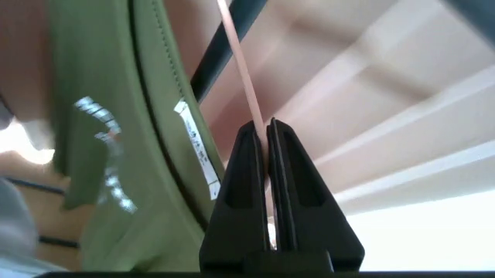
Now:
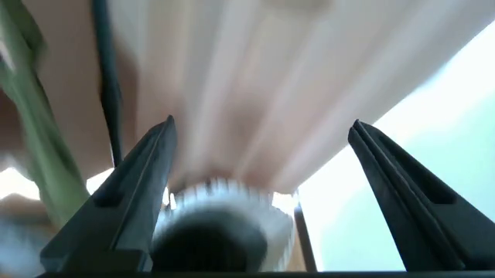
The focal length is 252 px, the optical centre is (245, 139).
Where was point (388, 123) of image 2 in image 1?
[412, 220]
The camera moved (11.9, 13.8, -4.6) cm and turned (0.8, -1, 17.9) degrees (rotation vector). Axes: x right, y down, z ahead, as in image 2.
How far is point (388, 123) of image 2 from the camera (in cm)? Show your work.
Same point in image 1: (412, 220)
Lens distortion: small
Without the rotation = (412, 220) rotated by (-0.8, 1, -17.9) degrees = (437, 168)
Shift in x = 437 - 388 = 49 px
Pixels from centre = 437 - 245 = 192 px
Depth = (focal length * move right - pixels from centre * move ahead) / shift = (252 * 11.9 - 192 * (-4.6)) / 49 = (2998.8 - (-883.2)) / 49 = 3882 / 49 = 79.2 cm
